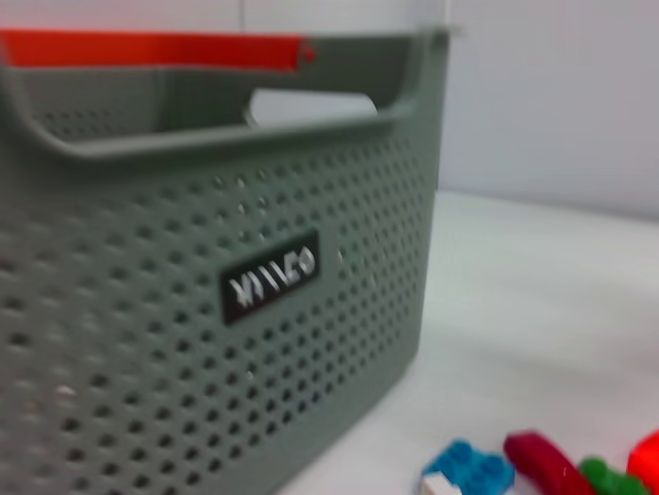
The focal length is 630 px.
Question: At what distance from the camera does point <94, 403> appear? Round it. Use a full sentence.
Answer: The distance from the camera to point <94, 403> is 7 inches.

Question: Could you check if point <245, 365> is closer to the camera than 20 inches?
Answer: Yes

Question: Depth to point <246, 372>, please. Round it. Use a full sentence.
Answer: Point <246, 372> lies at roughly 9 inches from the camera.

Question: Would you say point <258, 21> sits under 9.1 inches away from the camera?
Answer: No

